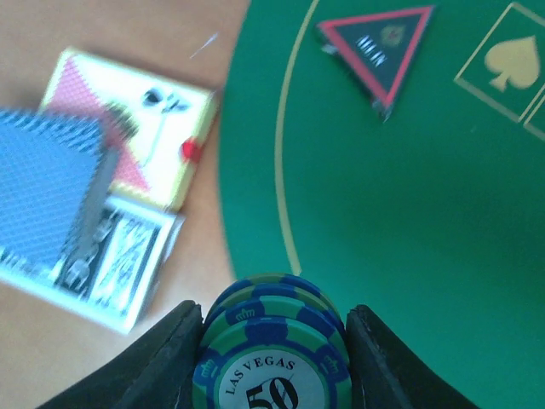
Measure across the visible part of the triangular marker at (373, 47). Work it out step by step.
Physical span ~ 5.6 cm
Edge pixels: (318, 24), (410, 63)
Apparent span = sqrt((410 - 318)**2 + (63 - 24)**2) = 100 px
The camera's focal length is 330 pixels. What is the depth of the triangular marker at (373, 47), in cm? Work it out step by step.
Distance from the camera = focal length * physical span / apparent span = 330 * 5.6 / 100 = 18.5 cm
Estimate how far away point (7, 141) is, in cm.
16.6
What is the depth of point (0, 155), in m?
0.17
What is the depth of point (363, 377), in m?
0.07
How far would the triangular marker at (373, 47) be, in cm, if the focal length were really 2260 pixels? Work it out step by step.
Distance from the camera = focal length * physical span / apparent span = 2260 * 5.6 / 100 = 126.6 cm
